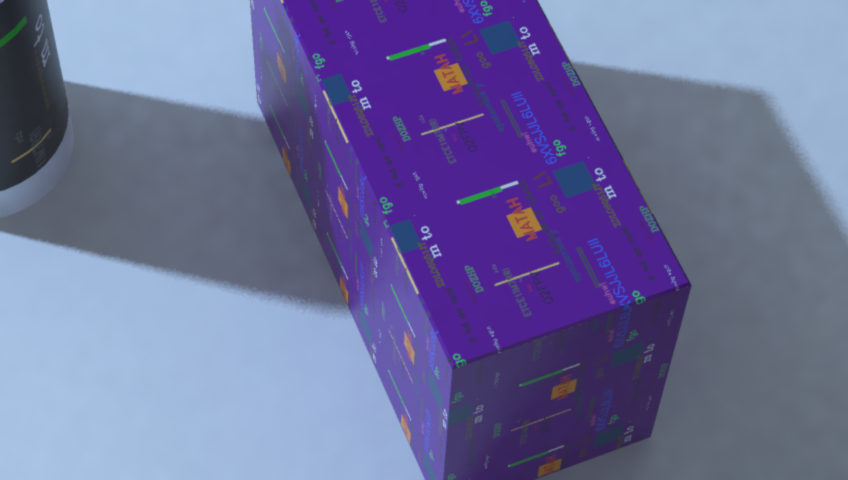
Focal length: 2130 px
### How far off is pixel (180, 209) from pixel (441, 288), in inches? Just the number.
5.9

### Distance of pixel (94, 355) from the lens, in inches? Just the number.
26.1

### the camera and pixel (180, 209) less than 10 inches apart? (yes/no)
no

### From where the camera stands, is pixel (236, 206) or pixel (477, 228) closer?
pixel (477, 228)

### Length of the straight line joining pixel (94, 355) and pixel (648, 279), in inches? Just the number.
7.4

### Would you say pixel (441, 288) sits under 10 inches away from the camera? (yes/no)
no

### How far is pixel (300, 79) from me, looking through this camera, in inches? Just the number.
24.7

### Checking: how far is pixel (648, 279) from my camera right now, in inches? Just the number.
22.5

